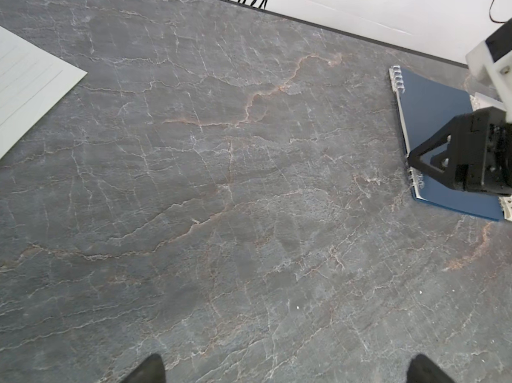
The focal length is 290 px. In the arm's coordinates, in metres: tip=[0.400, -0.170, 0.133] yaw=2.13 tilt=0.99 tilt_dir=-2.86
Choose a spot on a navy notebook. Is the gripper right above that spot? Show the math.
Navy notebook: at (429, 102)
Spot straight below the gripper: (219, 359)
Error right in the picture ≈ 0.272 m
Error up in the picture ≈ 0.314 m
Picture right, in the arm's axes = (cos(yaw), sin(yaw)) = (cos(2.13), sin(2.13)) = (-0.531, 0.848)
Picture up, in the arm's axes = (-sin(yaw), cos(yaw)) = (-0.848, -0.531)
Move = error right · picture right + error up · picture up = 0.272 · (-0.531, 0.848) + 0.314 · (-0.848, -0.531) = (-0.411, 0.064) m
New position = tip + move = (0.400, -0.170) + (-0.411, 0.064) = (-0.011, -0.106) m
Distance to move = √((-0.411)² + 0.064²) = 0.416 m
Lined up (within 0.02 m)? 0.416 ≥ 0.02, so no
